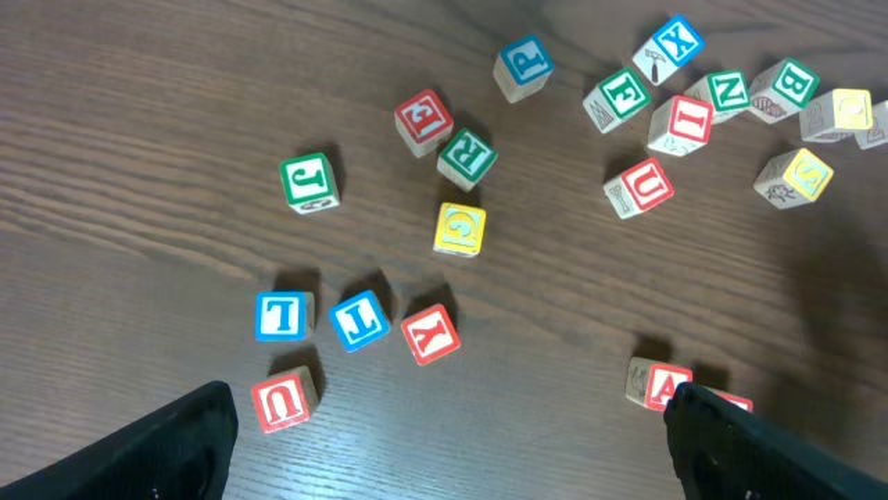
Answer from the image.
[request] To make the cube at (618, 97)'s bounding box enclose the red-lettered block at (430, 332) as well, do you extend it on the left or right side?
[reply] left
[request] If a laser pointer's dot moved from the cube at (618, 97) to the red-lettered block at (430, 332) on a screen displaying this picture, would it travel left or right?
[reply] left
